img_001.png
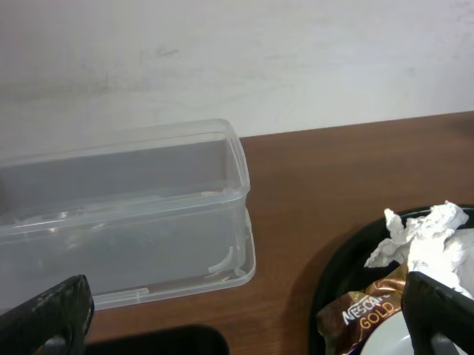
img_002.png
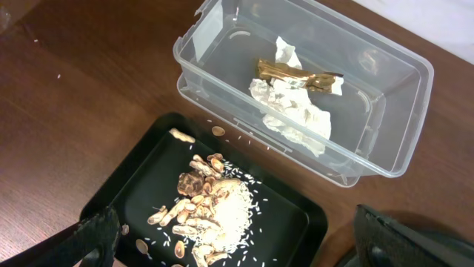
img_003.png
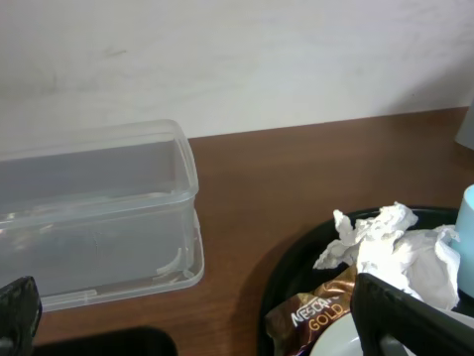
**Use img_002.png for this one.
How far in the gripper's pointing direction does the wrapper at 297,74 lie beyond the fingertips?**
0.297 m.

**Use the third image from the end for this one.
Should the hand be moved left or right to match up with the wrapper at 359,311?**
Right.

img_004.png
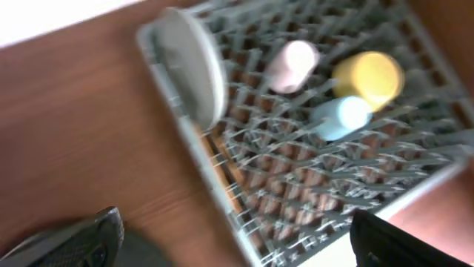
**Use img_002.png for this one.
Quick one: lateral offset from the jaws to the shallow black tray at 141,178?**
Left 0.135 m.

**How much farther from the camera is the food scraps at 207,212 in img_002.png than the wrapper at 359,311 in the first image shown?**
0.081 m.

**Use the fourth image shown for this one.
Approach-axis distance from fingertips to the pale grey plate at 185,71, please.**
0.329 m.

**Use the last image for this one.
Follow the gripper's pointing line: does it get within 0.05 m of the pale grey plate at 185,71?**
No.

